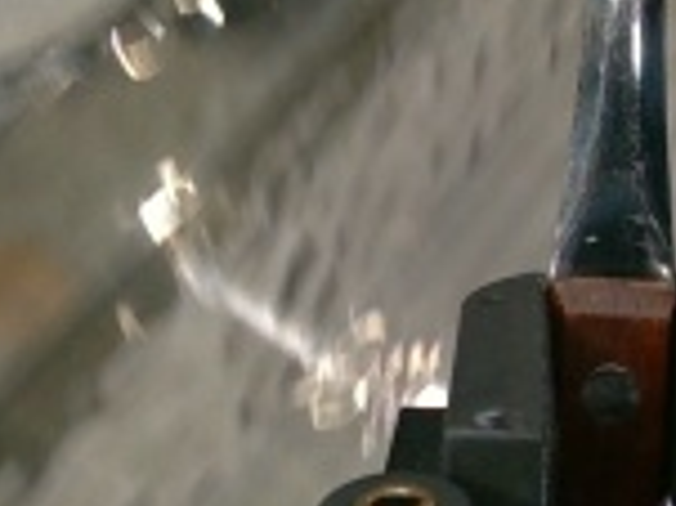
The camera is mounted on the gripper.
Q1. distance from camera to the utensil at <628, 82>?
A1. Around 8.9 cm.

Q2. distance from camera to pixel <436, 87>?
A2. Around 25.8 cm.

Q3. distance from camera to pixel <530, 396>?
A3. Around 7.4 cm.

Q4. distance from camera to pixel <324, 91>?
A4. Around 26.4 cm.

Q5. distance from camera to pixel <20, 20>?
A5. Around 29.9 cm.

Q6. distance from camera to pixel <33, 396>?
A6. Around 23.3 cm.

